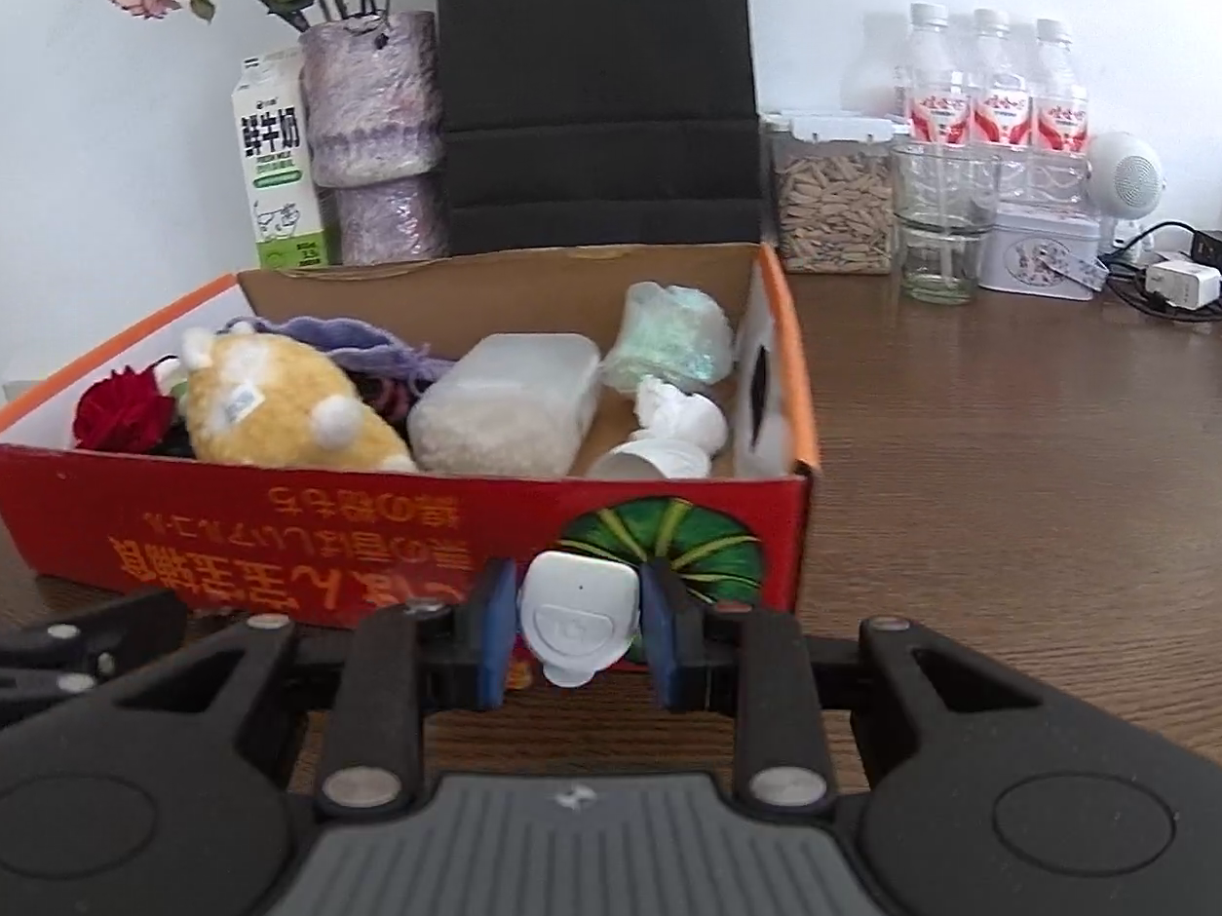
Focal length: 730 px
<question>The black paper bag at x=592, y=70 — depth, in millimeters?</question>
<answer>approx. 525 mm</answer>
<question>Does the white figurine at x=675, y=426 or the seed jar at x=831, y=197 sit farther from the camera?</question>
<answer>the seed jar</answer>
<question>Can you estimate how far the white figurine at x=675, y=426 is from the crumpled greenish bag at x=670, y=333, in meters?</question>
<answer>approx. 0.045 m</answer>
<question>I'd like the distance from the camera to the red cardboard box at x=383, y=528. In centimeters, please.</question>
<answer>approx. 19.4 cm</answer>
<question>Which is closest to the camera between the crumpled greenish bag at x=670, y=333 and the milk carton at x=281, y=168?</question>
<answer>the crumpled greenish bag</answer>
